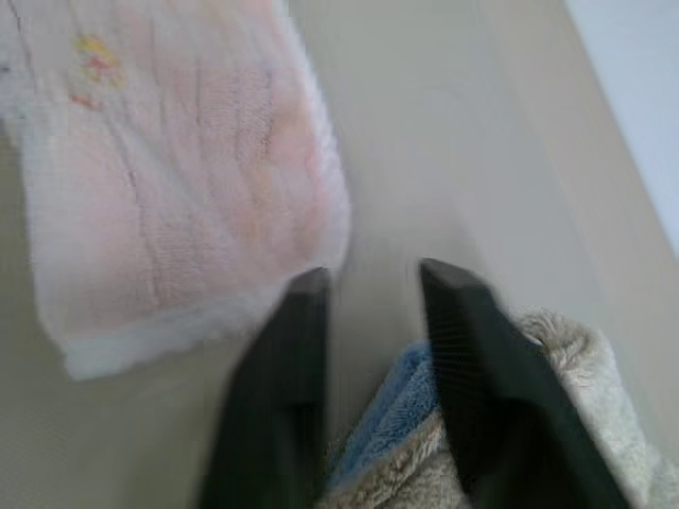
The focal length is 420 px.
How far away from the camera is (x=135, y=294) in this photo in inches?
3.76

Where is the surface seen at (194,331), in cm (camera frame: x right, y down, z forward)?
(-3.2, 1.8, 9.6)

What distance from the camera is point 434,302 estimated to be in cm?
8.6

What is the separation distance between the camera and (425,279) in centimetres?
9.4

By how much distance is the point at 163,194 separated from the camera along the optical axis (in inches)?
4.06

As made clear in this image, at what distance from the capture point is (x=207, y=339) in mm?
97

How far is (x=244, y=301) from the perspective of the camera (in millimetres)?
109

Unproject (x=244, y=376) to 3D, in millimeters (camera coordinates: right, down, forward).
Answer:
(-14, 19, 65)

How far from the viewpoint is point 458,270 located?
9.0cm

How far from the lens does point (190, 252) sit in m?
0.104

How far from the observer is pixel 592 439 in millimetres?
62
